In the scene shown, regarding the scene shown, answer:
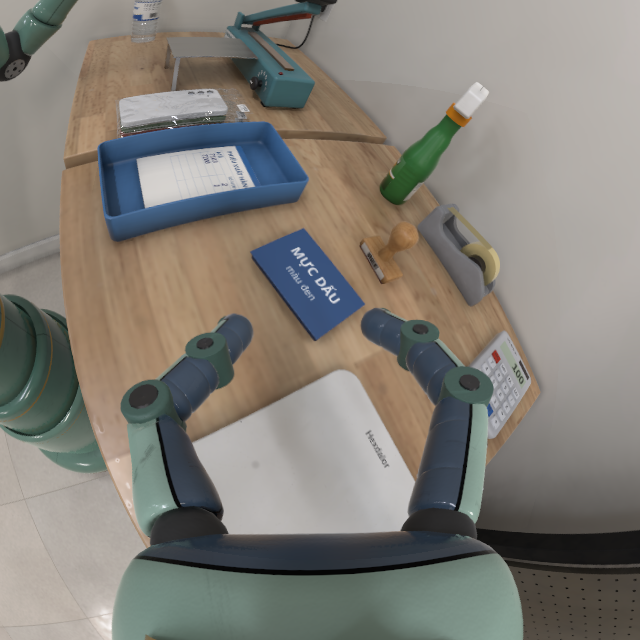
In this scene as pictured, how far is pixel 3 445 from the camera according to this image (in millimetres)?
614

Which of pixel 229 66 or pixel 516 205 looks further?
pixel 229 66

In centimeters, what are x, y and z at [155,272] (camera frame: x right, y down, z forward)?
(-15.7, -4.5, 26.2)

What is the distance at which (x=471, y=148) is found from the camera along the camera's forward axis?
41.5cm

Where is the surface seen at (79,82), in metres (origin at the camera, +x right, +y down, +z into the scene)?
(-0.437, -0.432, 0.310)

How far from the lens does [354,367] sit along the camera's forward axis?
30.7 cm

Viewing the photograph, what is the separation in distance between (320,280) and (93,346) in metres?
0.229

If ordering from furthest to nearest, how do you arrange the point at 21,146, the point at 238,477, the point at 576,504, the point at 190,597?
the point at 21,146
the point at 576,504
the point at 238,477
the point at 190,597

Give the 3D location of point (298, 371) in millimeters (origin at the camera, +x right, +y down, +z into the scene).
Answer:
(-20, 48, 282)

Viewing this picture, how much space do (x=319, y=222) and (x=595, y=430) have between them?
22.08 inches

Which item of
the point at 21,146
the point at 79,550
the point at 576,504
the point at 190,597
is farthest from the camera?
the point at 79,550

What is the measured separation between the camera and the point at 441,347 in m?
0.071

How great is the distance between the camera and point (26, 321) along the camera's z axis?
349mm

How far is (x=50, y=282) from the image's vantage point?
0.912 m

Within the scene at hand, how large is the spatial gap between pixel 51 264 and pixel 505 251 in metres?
1.538

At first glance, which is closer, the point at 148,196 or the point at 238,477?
the point at 238,477

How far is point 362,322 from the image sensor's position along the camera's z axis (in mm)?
89

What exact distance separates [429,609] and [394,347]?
66 millimetres

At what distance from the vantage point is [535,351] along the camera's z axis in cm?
43.1

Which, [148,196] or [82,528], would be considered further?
[82,528]

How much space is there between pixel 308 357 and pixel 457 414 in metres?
0.243

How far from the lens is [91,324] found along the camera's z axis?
219 mm

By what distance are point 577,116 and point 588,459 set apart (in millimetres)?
559
